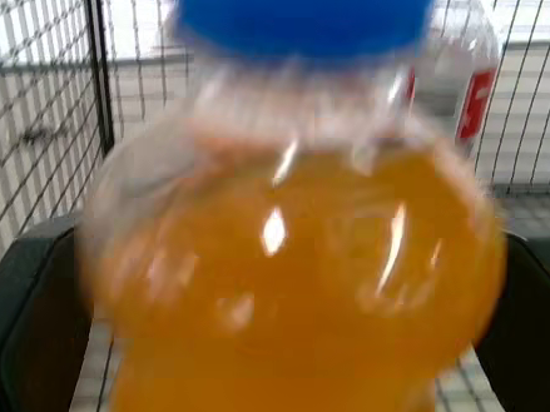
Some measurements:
The distance from the camera to the point at (44, 306) is 2.7 inches.
Measured from the camera, the point at (491, 356) is 3.4 inches away.
From the lens, the point at (548, 189) is about 12.8 inches away.
As the crow flies, the point at (533, 180) to the point at (416, 36) is 12.0 inches.
